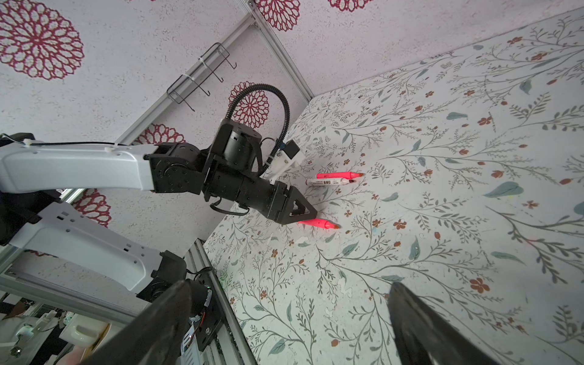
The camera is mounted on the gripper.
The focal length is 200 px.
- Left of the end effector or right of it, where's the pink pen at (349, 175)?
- Right.
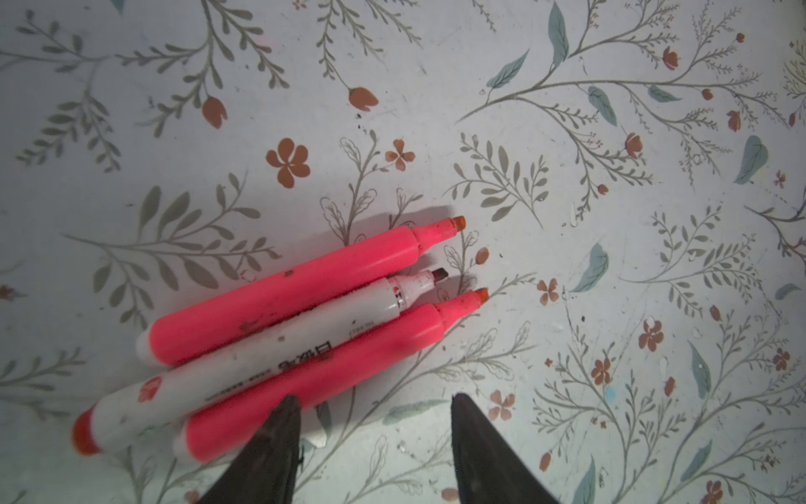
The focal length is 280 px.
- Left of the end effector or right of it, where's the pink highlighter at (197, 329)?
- Left.
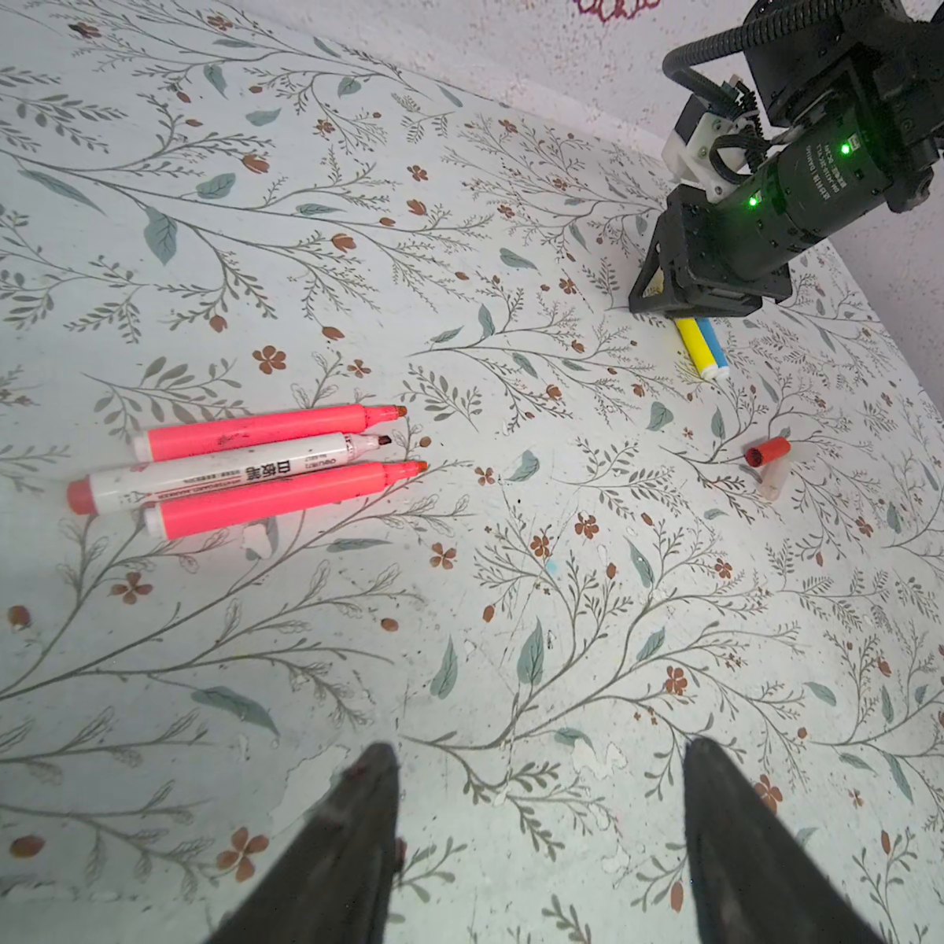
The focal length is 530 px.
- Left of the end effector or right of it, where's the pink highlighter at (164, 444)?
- Left.
